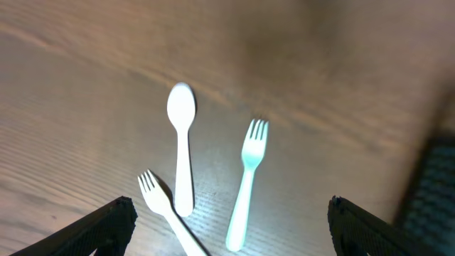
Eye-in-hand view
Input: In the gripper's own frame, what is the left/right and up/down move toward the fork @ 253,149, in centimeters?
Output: right by 2.9 centimeters; down by 7.0 centimeters
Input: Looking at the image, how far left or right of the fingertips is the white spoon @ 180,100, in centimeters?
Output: left by 5.8 centimeters
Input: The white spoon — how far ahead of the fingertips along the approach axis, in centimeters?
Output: 19.4 centimeters
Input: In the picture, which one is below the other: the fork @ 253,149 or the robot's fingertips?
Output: the robot's fingertips
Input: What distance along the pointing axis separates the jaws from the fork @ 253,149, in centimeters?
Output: 16.3 centimeters
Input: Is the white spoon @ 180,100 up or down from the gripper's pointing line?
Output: down
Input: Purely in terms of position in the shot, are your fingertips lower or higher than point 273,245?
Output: higher
